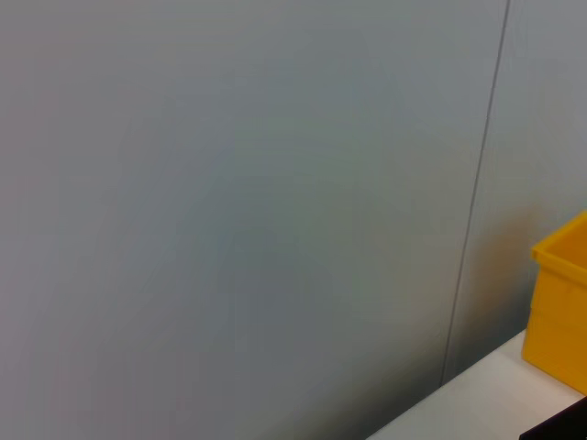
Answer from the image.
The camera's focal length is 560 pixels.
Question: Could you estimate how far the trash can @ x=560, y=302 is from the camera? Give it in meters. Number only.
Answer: 0.432

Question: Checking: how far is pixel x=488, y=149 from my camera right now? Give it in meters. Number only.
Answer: 0.428

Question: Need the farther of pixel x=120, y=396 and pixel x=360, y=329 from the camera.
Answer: pixel x=360, y=329

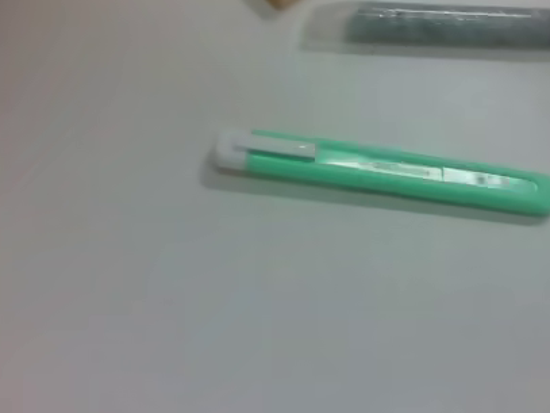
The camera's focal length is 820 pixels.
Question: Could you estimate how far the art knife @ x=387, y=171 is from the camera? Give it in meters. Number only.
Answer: 0.296

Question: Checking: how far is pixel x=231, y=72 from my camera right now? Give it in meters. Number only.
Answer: 0.319

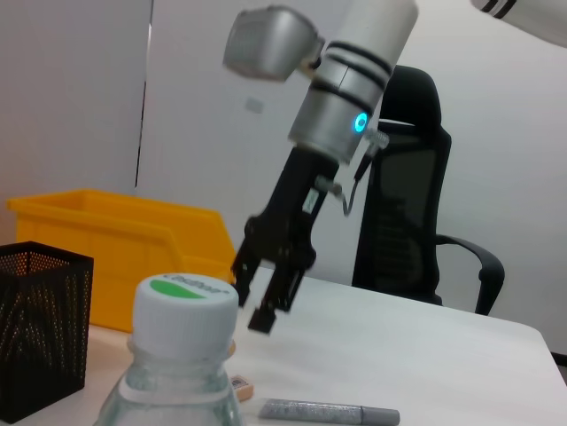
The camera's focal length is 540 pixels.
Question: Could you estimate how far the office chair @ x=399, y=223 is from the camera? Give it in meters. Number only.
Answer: 1.873

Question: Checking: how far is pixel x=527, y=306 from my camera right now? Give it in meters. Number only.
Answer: 2.481

